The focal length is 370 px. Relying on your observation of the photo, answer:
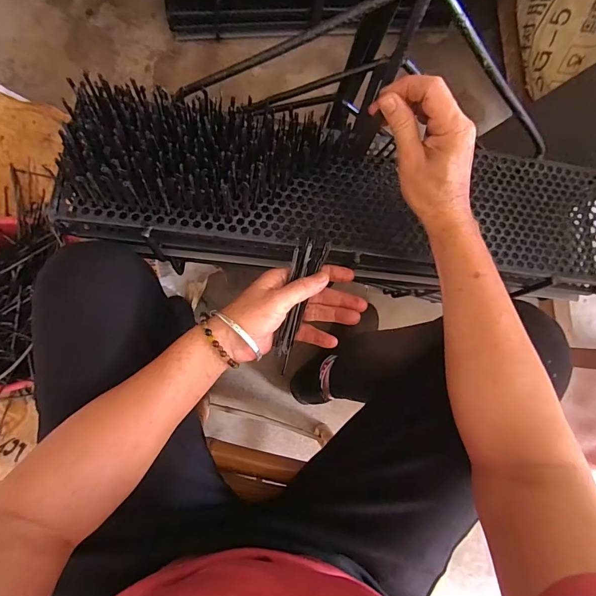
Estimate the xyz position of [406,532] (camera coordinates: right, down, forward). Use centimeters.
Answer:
(11.0, 24.0, 37.3)

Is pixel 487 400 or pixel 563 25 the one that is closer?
pixel 487 400

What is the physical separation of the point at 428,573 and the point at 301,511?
0.474ft

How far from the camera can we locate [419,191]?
32.0cm

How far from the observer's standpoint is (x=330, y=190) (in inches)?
15.67

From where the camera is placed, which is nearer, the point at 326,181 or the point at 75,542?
the point at 75,542

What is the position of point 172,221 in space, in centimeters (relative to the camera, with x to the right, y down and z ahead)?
(-12.5, -7.4, 35.8)

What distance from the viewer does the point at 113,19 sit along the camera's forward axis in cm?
80.2

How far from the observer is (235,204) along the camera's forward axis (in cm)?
36.9

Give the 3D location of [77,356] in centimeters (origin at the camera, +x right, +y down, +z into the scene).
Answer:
(-20.6, 5.6, 32.9)

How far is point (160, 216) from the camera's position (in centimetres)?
35.8

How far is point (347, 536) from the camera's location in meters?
0.40

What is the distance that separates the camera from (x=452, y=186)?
0.31 m

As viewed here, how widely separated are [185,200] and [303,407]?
0.56 meters

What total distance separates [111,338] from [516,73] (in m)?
0.99

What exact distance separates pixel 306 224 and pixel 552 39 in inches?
27.76

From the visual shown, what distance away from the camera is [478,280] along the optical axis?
0.31 meters

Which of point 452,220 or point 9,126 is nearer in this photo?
point 452,220

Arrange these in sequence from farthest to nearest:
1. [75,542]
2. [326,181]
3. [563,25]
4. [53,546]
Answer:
[563,25], [326,181], [75,542], [53,546]

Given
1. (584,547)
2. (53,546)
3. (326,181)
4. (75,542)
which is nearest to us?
(584,547)

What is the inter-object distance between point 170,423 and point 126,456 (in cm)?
4.2

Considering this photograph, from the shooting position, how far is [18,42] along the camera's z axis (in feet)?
2.56

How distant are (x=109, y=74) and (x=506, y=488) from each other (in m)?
0.98
